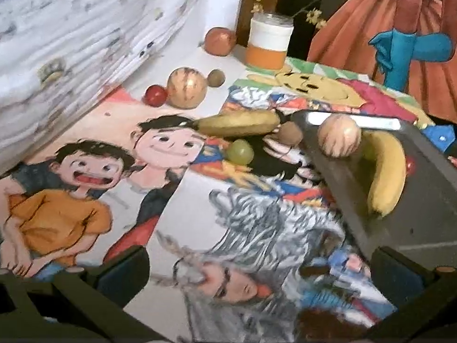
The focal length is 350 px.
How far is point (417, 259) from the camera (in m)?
0.273
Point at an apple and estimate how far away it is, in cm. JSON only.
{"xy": [220, 40], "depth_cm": 66.9}
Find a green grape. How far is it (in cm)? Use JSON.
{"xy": [240, 150], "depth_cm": 34.2}
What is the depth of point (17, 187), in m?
0.229
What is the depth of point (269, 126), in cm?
40.8
